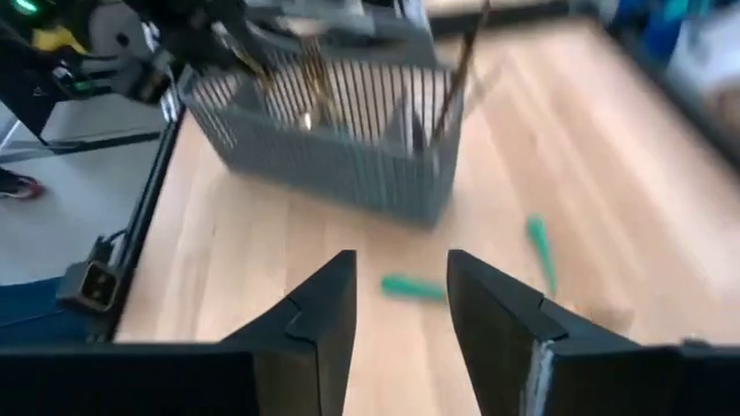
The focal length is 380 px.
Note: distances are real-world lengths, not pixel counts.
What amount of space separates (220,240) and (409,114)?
0.903 ft

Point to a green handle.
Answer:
[412,287]

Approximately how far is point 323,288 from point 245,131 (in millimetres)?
379

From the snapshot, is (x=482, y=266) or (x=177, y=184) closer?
(x=482, y=266)

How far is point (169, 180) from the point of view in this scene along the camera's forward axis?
54.2cm

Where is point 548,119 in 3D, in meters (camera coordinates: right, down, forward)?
(0.248, -0.120, 0.515)

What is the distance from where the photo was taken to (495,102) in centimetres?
54.9

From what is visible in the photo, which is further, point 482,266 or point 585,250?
point 585,250

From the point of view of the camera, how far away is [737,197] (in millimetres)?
408

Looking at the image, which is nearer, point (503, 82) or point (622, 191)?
point (622, 191)

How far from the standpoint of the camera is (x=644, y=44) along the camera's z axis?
56.7 centimetres

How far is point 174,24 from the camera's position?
30.6cm

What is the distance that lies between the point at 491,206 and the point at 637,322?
17.9 centimetres

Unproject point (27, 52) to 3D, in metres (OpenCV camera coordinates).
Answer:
(-0.575, -0.259, 0.628)

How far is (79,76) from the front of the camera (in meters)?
0.693

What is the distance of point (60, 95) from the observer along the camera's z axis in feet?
2.258

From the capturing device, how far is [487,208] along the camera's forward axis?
0.442m

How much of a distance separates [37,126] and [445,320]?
262.0 cm
